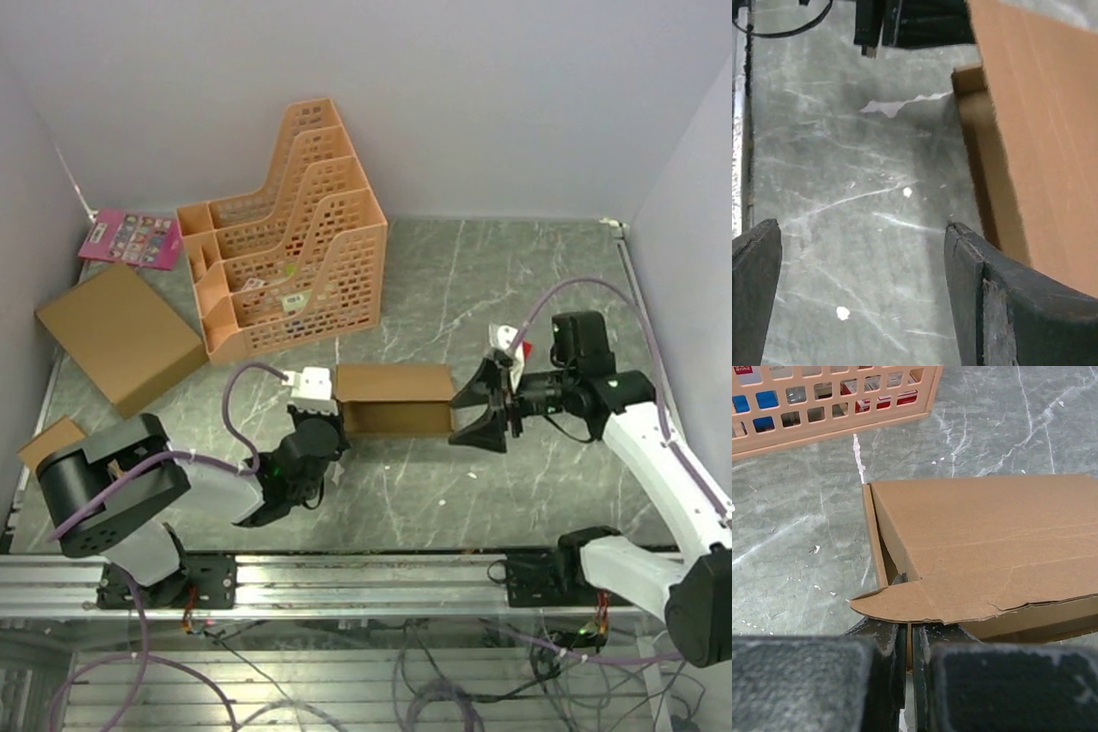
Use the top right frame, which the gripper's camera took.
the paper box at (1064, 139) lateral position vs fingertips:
Right 11 cm.
